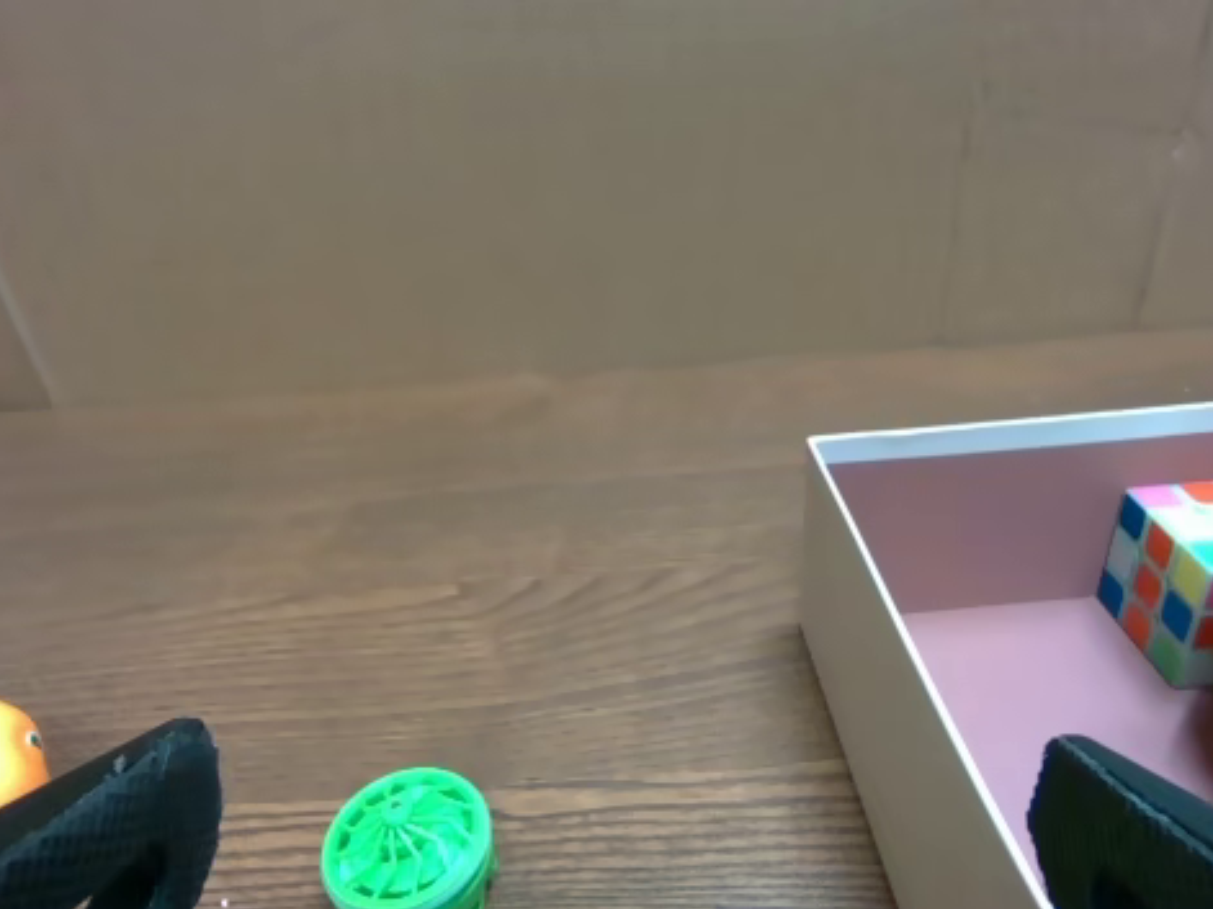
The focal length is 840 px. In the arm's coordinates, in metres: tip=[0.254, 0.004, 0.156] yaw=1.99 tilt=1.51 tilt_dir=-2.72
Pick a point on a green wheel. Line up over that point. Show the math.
Green wheel: pixel (410, 845)
Spot straight below the gripper: below the image
Offset right in the image ≈ -0.073 m
Offset up in the image ≈ 0.096 m
Image right, in the arm's axes = (cos(yaw), sin(yaw)) = (cos(1.99), sin(1.99)) = (-0.407, 0.913)
Image up, in the arm's axes = (-sin(yaw), cos(yaw)) = (-0.913, -0.407)
Move = offset right * image right + offset up * image up = -0.073 * (-0.407, 0.913) + 0.096 * (-0.913, -0.407) = (-0.058, -0.106) m
New position = tip + move = (0.254, 0.004) + (-0.058, -0.106) = (0.196, -0.102) m
Length of the move = sqrt((-0.058)^2 + (-0.106)^2) = 0.121 m
Lined up before moving (within 0.02 m)? 0.121 >= 0.02, so no
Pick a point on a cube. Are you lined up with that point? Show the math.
Cube: pixel (1188, 567)
Spot straight below the gripper: below the image
Offset right in the image ≈ 0.197 m
Offset up in the image ≈ 0.176 m
Image right, in the arm's axes = (cos(yaw), sin(yaw)) = (cos(1.99), sin(1.99)) = (-0.407, 0.913)
Image up, in the arm's axes = (-sin(yaw), cos(yaw)) = (-0.913, -0.407)
Move = offset right * image right + offset up * image up = 0.197 * (-0.407, 0.913) + 0.176 * (-0.913, -0.407) = (-0.241, 0.108) m
New position = tip + move = (0.254, 0.004) + (-0.241, 0.108) = (0.013, 0.112) m
Length of the move = sqrt((-0.241)^2 + 0.108^2) = 0.264 m
Lined up (within 0.02 m)? 0.264 >= 0.02, so no
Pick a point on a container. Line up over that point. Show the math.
Container: pixel (938, 722)
Spot straight below the gripper: below the image
Offset right in the image ≈ 0.070 m
Offset up in the image ≈ 0.077 m
Image right, in the arm's axes = (cos(yaw), sin(yaw)) = (cos(1.99), sin(1.99)) = (-0.407, 0.913)
Image up, in the arm's axes = (-sin(yaw), cos(yaw)) = (-0.913, -0.407)
Move = offset right * image right + offset up * image up = 0.070 * (-0.407, 0.913) + 0.077 * (-0.913, -0.407) = (-0.099, 0.033) m
New position = tip + move = (0.254, 0.004) + (-0.099, 0.033) = (0.155, 0.037) m
Length of the move = sqrt((-0.099)^2 + 0.033^2) = 0.104 m
Lined up before moving (within 0.02 m)? 0.104 >= 0.02, so no
